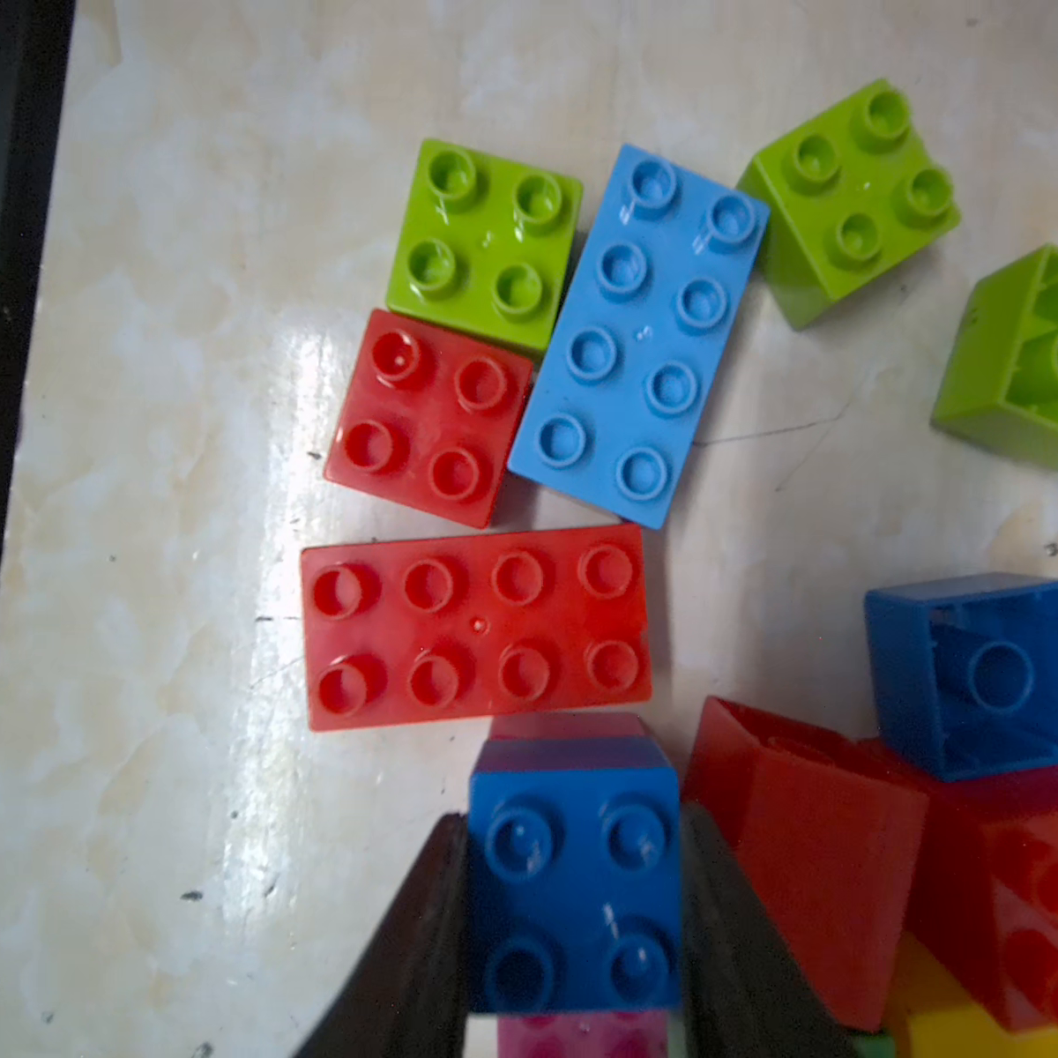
Operator: In 'from the camera, the red square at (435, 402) is on the ___ of the lime brick at (858, 196)', which option is correct, left or right?
Robot: Left.
Operator: Which of the red square or the lime brick at (858, 196) does not have the other one to its right, from the camera's view?
Robot: The lime brick.
